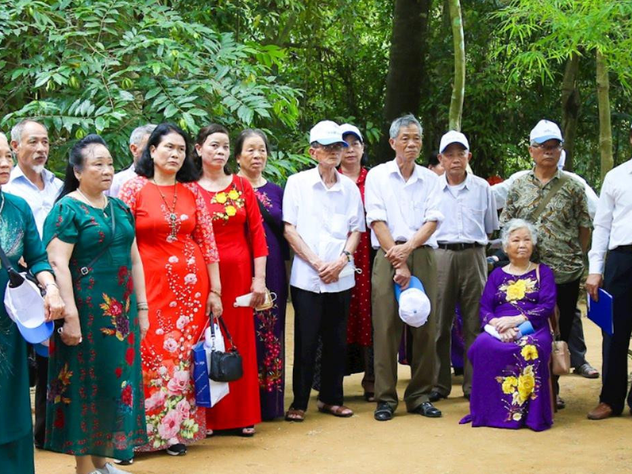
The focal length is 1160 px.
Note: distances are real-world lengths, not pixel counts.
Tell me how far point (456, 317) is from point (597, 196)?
1.39 m

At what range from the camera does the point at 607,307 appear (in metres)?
6.79

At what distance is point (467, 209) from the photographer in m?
7.18

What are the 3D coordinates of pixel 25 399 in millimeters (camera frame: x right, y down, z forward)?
(-1281, 714, 5033)

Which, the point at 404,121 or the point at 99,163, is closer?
the point at 99,163

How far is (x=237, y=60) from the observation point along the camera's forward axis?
24.0 ft

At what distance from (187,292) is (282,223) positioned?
1192 millimetres

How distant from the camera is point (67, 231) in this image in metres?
5.07

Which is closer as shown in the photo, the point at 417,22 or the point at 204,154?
the point at 204,154

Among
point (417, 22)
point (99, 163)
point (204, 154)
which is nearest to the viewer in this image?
point (99, 163)

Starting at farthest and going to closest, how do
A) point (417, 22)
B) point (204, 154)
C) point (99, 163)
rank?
point (417, 22) > point (204, 154) > point (99, 163)

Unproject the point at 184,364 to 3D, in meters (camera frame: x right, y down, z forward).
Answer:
(-0.69, 0.67, 6.02)

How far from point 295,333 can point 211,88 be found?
1566 millimetres

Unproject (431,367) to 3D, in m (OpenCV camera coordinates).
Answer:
(0.71, 0.80, 7.06)

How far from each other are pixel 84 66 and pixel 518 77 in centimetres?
737

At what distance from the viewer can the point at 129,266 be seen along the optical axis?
5271 millimetres

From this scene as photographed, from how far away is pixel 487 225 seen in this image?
7.39 metres

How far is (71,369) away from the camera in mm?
5160

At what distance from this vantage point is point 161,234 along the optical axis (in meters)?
5.76

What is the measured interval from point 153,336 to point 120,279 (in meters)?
0.74

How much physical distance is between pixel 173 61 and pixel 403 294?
77.7 inches

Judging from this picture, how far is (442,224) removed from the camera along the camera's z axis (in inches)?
281
